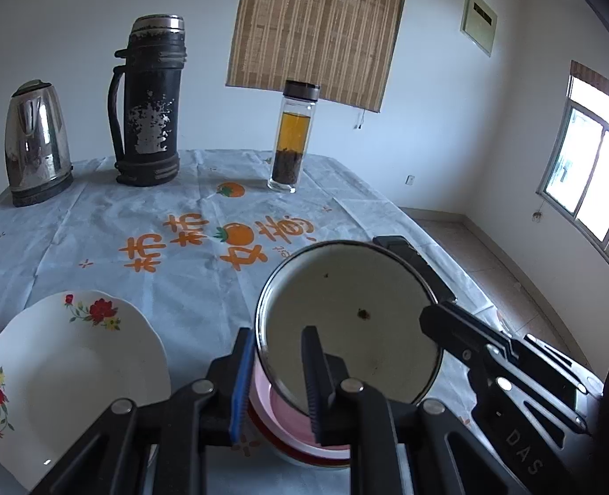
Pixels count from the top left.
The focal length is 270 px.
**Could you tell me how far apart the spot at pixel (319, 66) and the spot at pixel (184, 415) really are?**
Approx. 199.9 centimetres

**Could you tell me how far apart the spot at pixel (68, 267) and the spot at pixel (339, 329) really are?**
Approx. 32.0 centimetres

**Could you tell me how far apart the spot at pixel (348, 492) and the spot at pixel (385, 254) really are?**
Approx. 17.9 centimetres

